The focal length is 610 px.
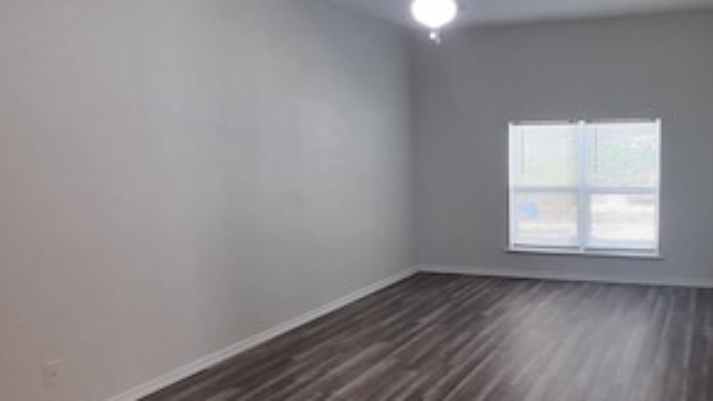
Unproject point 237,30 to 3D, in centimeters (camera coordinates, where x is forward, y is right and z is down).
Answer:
(438, -73, -114)

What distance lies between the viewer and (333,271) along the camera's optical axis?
535 centimetres

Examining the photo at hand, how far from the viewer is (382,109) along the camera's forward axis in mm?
5987

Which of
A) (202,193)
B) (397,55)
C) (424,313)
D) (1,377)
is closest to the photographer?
(1,377)

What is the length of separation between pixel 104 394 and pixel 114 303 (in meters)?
0.47

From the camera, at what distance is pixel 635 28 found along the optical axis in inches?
207

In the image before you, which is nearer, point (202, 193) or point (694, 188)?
point (202, 193)

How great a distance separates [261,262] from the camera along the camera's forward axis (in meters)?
4.63

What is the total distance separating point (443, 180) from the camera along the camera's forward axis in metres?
6.45

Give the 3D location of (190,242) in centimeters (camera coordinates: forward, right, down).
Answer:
(413, -96, 26)

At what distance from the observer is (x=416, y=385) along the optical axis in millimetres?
3535

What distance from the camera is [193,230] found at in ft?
13.6

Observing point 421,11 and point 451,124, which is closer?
point 421,11

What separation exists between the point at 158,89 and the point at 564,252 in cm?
392

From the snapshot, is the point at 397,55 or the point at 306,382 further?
the point at 397,55

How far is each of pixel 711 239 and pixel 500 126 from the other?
2357mm

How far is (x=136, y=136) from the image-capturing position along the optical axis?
3795 mm

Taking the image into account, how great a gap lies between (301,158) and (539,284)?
8.48 ft

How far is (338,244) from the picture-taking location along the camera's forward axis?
5405 mm

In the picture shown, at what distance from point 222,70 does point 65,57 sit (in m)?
1.04

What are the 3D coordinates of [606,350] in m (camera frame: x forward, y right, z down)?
(3.80, 1.67, 1.01)

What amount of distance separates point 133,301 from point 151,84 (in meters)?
1.23

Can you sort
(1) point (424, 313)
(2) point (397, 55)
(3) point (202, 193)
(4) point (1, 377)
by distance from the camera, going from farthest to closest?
(2) point (397, 55), (1) point (424, 313), (3) point (202, 193), (4) point (1, 377)
